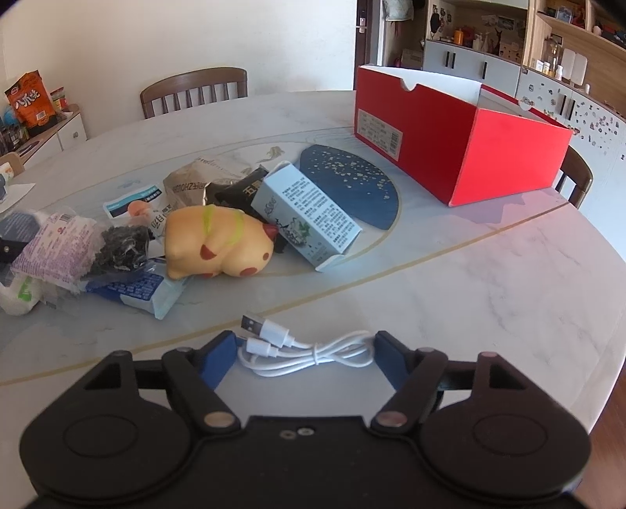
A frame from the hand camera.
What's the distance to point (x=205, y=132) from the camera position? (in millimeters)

467 millimeters

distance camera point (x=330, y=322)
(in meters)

0.184 meters

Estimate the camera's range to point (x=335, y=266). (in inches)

8.7 inches

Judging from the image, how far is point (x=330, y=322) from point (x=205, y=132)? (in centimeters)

44.6 centimeters

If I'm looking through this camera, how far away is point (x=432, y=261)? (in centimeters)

22.0 centimeters

